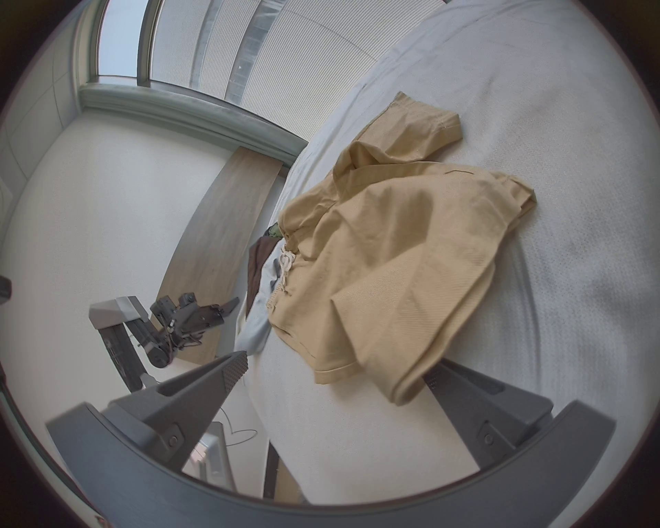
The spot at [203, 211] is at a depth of 37 in.
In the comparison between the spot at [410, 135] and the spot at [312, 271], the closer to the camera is the spot at [410, 135].
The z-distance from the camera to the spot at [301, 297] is 11 in.
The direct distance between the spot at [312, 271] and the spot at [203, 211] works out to 43 in.
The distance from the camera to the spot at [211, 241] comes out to 37 in.
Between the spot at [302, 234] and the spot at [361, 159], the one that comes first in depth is the spot at [361, 159].
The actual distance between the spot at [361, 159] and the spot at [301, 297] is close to 8 in.
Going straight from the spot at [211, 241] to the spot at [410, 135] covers 44 in.
